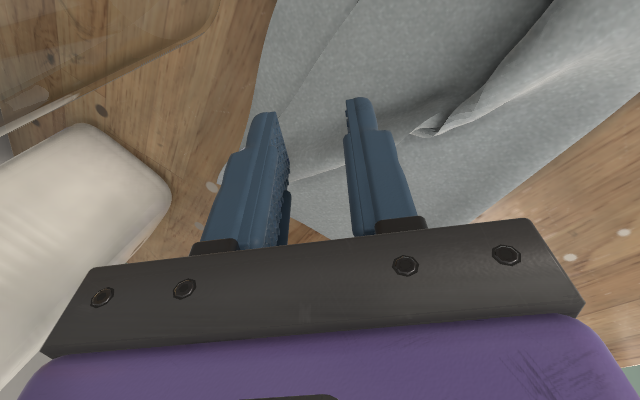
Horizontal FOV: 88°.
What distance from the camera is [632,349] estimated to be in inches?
10.70

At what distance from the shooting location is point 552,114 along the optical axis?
17.6 cm

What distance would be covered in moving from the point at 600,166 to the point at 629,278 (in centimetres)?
9.9

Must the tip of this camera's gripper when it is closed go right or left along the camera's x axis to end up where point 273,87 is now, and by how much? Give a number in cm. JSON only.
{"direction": "left", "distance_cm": 2.9}

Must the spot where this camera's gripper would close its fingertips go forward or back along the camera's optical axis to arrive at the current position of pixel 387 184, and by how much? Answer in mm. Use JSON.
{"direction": "back", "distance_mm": 57}

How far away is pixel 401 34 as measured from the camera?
0.178 m

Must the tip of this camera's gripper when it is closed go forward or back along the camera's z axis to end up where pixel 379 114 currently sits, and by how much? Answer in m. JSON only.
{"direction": "forward", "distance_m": 0.057}

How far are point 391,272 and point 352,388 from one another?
21 millimetres

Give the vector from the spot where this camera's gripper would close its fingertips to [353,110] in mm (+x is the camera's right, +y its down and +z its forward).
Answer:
(15, -5, -19)

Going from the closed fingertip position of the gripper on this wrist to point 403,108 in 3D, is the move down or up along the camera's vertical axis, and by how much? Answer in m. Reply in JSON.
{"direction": "up", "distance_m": 0.025}

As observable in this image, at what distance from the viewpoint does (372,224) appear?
0.278 ft

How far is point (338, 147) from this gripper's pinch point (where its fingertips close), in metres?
0.066

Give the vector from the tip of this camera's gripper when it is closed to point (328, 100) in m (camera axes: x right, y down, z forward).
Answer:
(0.007, -0.034, 0.066)

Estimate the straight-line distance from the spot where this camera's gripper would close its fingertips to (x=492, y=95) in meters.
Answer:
0.085

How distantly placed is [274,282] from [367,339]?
2.1cm

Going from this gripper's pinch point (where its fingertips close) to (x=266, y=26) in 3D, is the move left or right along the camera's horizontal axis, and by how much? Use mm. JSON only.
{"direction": "left", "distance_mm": 30}

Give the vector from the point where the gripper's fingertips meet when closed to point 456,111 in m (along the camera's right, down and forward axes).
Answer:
(0.071, -0.015, 0.020)

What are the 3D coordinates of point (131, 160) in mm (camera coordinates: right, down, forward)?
(-177, -37, 314)

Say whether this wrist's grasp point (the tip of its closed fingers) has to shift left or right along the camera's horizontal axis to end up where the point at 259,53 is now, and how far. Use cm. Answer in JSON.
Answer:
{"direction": "left", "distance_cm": 3.7}

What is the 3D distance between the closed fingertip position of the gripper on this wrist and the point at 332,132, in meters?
0.078
